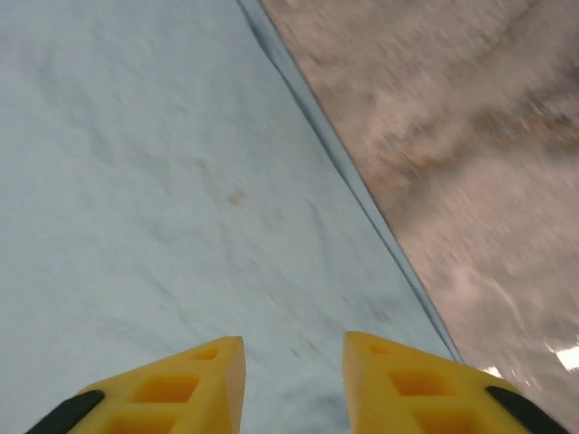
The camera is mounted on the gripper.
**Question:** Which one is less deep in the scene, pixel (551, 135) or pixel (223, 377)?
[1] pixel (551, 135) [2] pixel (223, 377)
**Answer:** 2

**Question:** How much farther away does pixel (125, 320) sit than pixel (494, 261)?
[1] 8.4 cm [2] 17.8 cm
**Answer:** 1

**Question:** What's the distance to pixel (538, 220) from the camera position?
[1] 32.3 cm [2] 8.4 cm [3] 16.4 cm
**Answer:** 3

